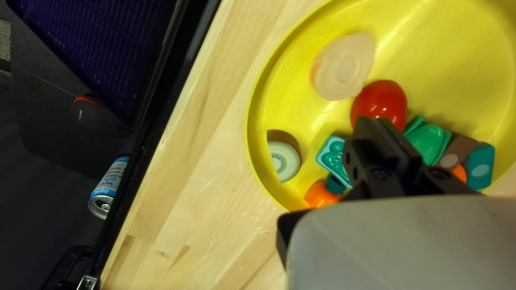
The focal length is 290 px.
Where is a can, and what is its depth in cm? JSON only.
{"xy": [104, 191], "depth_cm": 48.6}
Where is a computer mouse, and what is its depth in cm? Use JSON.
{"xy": [94, 116], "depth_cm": 49.4}
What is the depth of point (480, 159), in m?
0.252
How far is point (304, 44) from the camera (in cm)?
22.7
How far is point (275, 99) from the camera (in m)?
0.252
